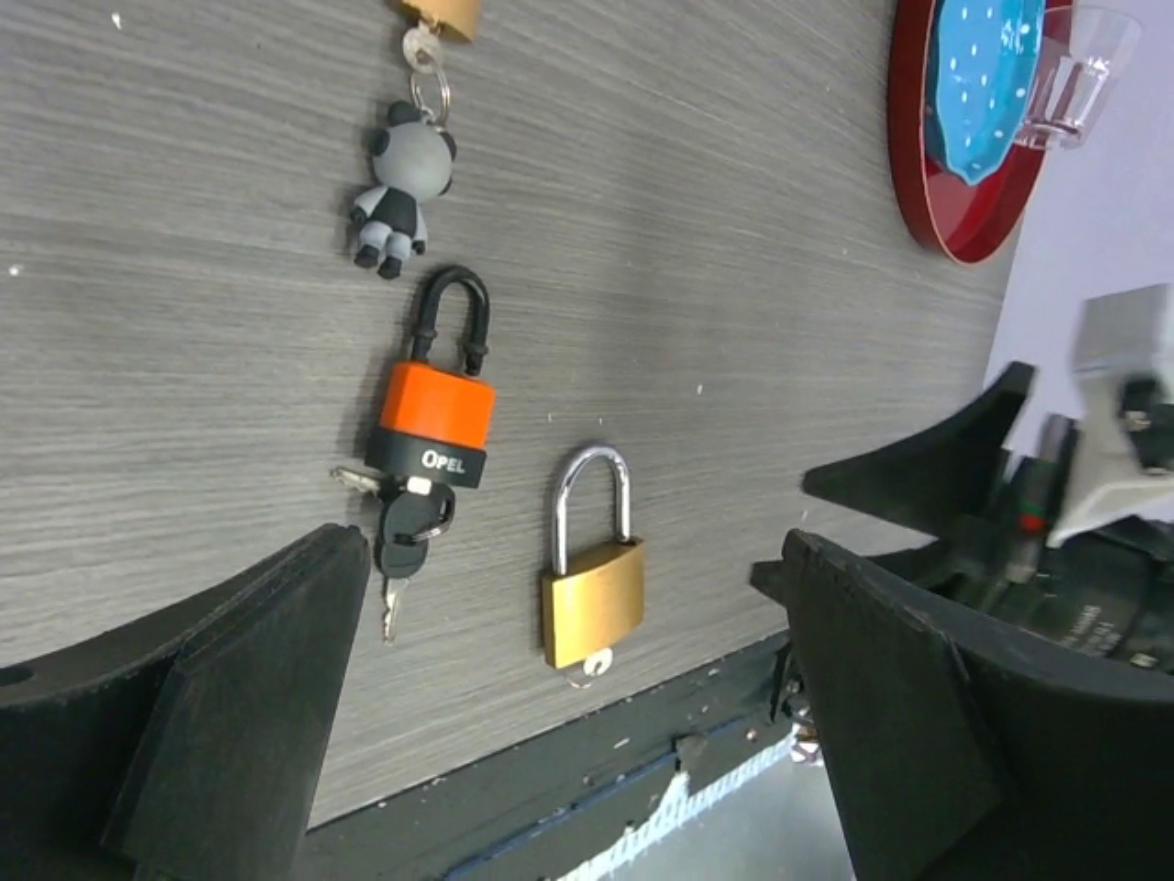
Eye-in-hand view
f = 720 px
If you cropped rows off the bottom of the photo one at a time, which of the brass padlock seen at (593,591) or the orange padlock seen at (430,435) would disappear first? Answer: the brass padlock
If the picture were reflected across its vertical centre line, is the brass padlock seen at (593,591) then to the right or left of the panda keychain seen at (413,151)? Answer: left
